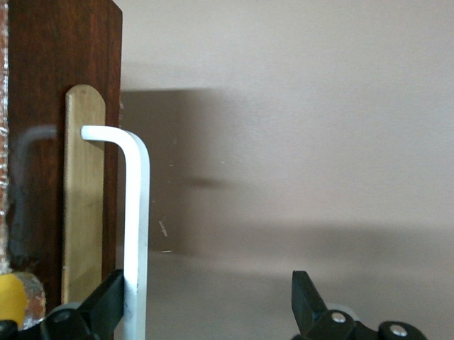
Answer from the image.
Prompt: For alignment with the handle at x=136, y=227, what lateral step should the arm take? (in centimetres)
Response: left: 3.6 cm

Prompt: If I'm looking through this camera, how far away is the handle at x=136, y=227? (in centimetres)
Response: roughly 13.7 cm

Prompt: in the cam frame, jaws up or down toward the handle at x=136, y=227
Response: up

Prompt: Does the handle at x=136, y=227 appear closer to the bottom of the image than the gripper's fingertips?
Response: no

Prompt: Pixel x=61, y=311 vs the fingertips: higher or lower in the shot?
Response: lower

